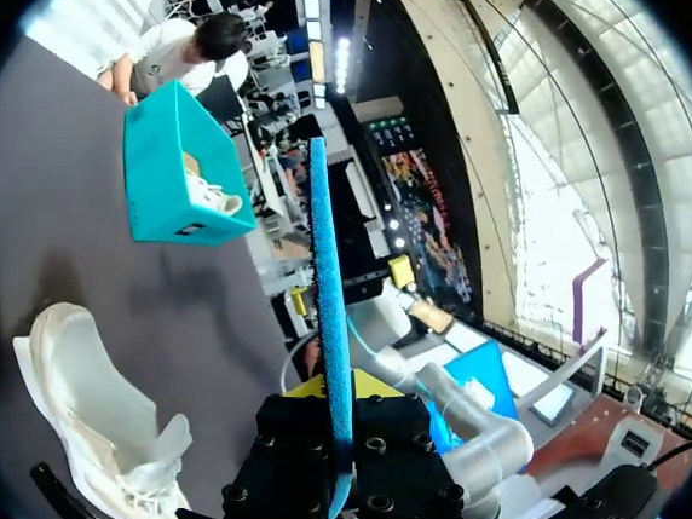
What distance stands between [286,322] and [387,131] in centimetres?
575.6

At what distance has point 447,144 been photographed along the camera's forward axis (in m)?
5.747

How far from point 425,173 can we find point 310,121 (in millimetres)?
3376

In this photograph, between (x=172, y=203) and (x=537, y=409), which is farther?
(x=537, y=409)

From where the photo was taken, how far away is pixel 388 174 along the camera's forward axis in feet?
21.592

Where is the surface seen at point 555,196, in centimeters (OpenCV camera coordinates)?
(418.8, -132.5, 373.3)

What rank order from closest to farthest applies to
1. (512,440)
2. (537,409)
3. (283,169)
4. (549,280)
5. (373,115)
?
(512,440)
(537,409)
(283,169)
(549,280)
(373,115)

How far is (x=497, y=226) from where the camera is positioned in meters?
5.310

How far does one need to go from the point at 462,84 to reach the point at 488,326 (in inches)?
227.32

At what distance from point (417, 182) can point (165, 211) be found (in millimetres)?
6939

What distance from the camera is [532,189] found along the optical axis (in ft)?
14.043

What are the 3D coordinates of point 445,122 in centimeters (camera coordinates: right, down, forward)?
(250.5, -347.8, 546.0)

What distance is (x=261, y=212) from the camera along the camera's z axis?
7.793 feet

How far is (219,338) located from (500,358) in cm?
150.8

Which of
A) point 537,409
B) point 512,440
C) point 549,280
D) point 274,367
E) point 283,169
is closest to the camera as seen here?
point 512,440

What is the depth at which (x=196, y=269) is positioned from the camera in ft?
1.744

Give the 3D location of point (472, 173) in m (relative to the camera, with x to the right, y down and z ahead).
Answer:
(3.022, -2.092, 5.378)

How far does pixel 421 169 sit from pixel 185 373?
7.149 m

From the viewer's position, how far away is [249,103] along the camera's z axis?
4.531m

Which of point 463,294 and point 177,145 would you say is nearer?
point 177,145

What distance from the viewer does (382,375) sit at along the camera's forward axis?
21.47 inches

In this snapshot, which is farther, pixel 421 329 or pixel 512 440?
pixel 421 329

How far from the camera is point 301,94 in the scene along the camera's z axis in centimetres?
591.2
